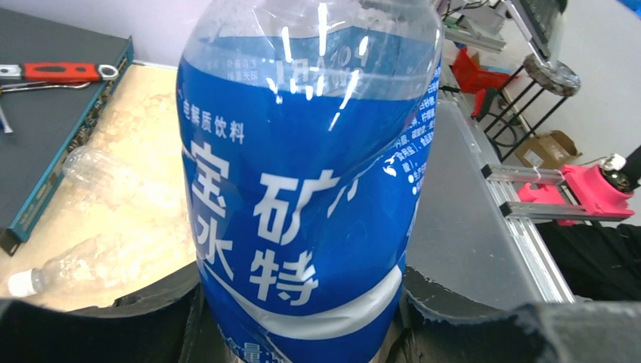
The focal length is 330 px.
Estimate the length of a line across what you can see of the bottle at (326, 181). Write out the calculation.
Actual size ≈ 5.0 cm
Opposite edges: (186, 181), (422, 181)
Apparent size = 422 - 186 = 236 px
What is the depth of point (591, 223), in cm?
93.1
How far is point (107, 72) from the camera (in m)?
0.591
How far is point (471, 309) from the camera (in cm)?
6.4
